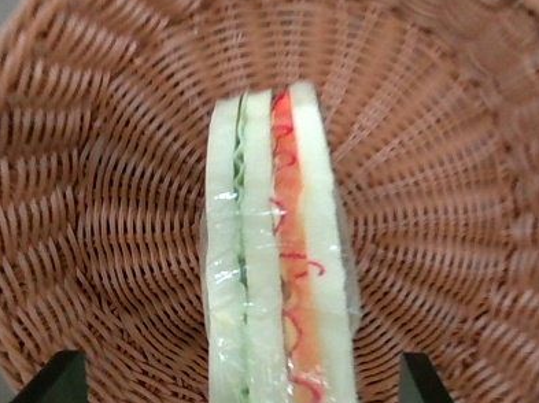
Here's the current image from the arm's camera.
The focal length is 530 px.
Looking down the gripper's axis, the fingertips are behind the wrapped white-bread sandwich wedge seen at x=280, y=309 by 14 mm.
Relative to my fingers, the wrapped white-bread sandwich wedge seen at x=280, y=309 is on my right.
The TCP, moving up or down in the tool frame to center on the wrapped white-bread sandwich wedge seen at x=280, y=309, needs to go 11 mm up.
